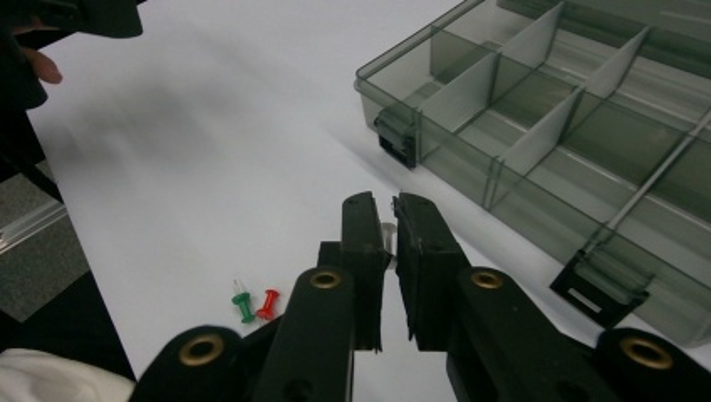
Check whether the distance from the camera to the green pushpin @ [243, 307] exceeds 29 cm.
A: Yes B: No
B: No
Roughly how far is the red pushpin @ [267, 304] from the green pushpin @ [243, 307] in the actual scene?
1.1 cm
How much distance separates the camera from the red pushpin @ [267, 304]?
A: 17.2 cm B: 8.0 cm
A: 17.2 cm
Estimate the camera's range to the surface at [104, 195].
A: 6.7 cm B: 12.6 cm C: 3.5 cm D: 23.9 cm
D: 23.9 cm
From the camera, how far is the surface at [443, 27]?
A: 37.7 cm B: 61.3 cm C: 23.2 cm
C: 23.2 cm
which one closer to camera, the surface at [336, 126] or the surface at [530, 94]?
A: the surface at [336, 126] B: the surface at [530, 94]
B: the surface at [530, 94]
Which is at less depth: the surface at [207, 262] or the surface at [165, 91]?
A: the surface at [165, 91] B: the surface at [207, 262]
B: the surface at [207, 262]
